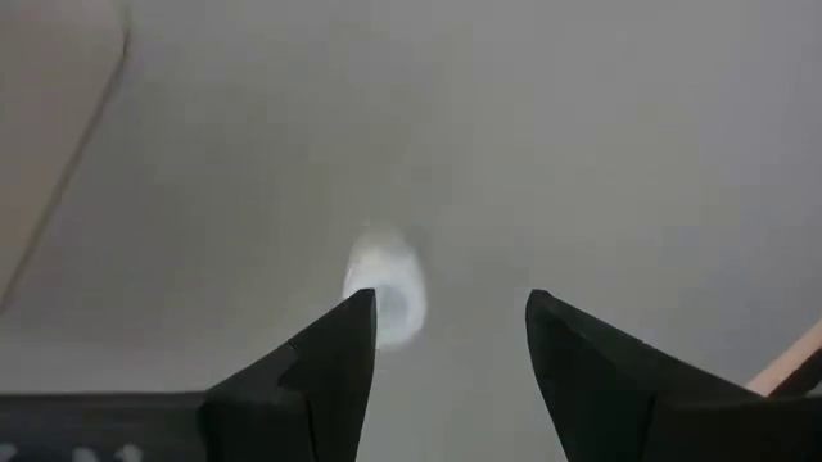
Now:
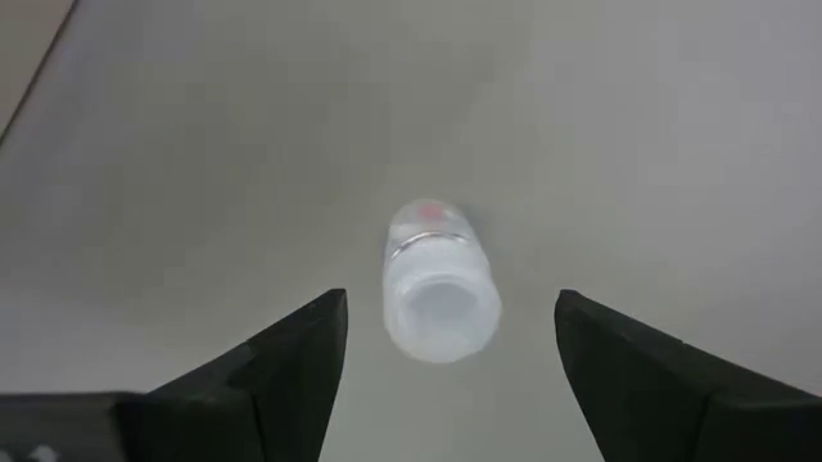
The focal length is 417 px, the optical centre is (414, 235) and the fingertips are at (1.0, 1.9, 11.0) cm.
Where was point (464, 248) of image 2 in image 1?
[411, 268]
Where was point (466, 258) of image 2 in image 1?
[412, 274]
